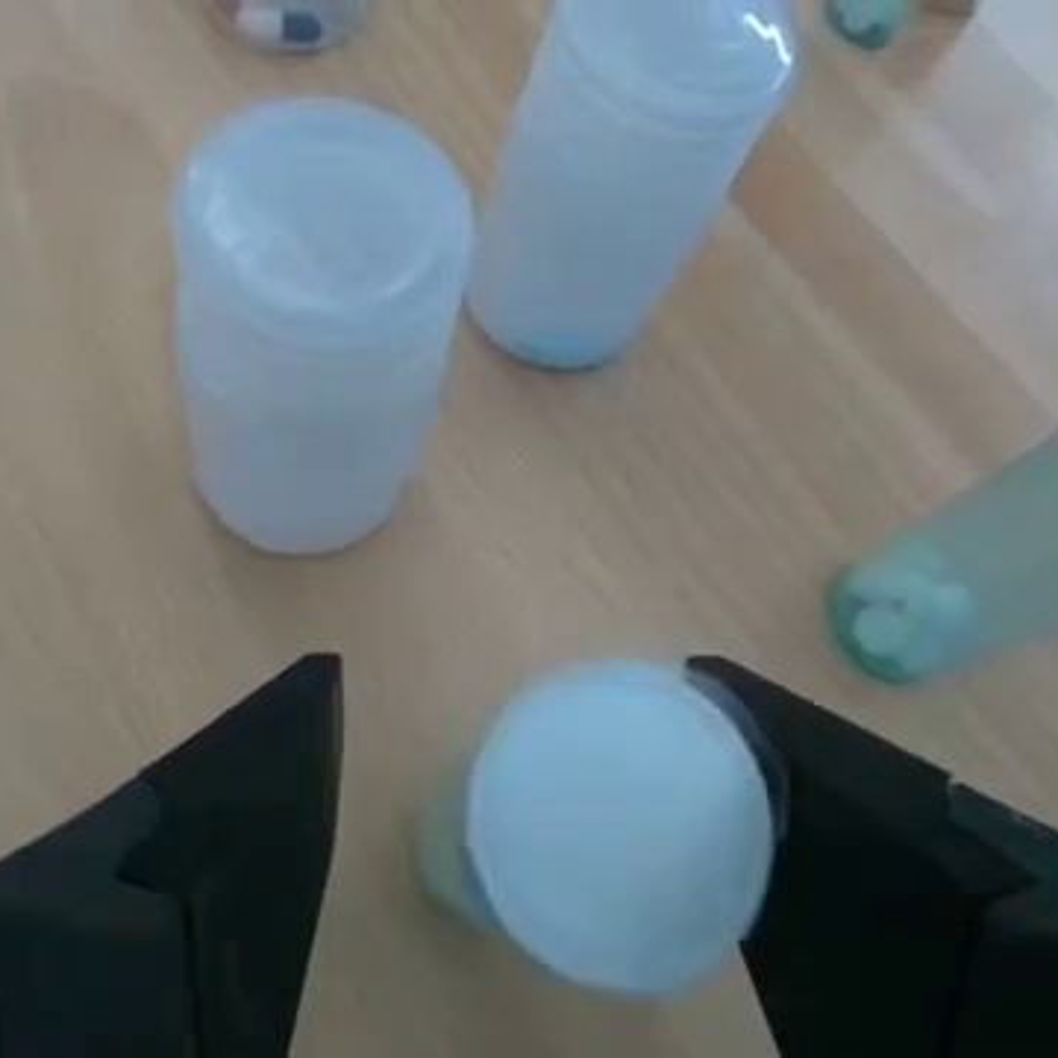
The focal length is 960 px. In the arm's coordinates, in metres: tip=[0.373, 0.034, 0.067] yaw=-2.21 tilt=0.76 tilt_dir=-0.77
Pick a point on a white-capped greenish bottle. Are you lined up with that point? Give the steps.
White-capped greenish bottle: at (601, 824)
Spot straight below the gripper: (474, 744)
Error right in the image ≈ 0.000 m
Error up in the image ≈ -0.017 m
Image right, in the arm's axes = (cos(yaw), sin(yaw)) = (cos(-2.21), sin(-2.21)) = (-0.597, -0.803)
Image up, in the arm's axes = (-sin(yaw), cos(yaw)) = (0.803, -0.597)
Move = error right × image right + error up × image up = 0.000 × (-0.597, -0.803) + (-0.017) × (0.803, -0.597) = (-0.014, 0.010) m
Target = tip + move = (0.373, 0.034) + (-0.014, 0.010) = (0.359, 0.044) m
Distance to move = √((-0.014)² + 0.010²) = 0.017 m
Lined up (within 0.02 m)? 0.017 < 0.02, so yes
